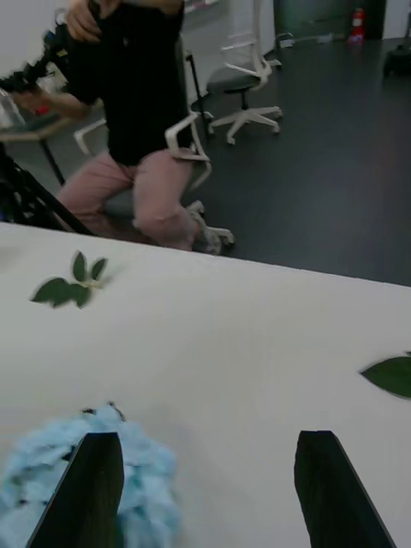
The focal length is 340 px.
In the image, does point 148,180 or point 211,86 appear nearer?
point 148,180

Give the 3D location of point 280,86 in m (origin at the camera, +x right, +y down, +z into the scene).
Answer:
(0.932, -2.231, 3.935)

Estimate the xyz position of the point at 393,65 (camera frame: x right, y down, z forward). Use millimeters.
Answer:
(1952, -2134, 3383)

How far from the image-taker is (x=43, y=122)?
177.7 cm

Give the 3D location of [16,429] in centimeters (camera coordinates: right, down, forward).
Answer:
(-22.8, 19.0, 41.1)

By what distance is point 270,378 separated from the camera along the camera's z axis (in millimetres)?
392

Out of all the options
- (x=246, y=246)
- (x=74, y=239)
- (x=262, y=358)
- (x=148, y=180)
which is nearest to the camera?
(x=262, y=358)

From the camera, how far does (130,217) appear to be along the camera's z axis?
1514 millimetres

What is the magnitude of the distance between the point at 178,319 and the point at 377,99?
11.232ft

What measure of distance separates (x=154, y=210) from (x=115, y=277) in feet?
2.290

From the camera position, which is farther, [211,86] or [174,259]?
[211,86]

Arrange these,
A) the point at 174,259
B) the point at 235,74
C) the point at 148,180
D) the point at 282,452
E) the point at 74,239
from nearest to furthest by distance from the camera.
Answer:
the point at 282,452 → the point at 174,259 → the point at 74,239 → the point at 148,180 → the point at 235,74

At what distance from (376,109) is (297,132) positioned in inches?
28.79

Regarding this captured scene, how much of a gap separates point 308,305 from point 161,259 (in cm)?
27.4

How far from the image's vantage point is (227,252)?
1.838 m

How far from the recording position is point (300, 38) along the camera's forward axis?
16.107ft

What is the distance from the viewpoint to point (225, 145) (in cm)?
295.1

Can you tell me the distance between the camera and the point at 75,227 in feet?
4.111

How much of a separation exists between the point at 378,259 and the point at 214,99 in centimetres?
316.7

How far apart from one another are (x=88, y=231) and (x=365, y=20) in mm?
5093

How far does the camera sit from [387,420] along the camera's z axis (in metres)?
0.330

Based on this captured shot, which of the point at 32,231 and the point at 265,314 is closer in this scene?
the point at 265,314

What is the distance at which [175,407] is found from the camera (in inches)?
15.34
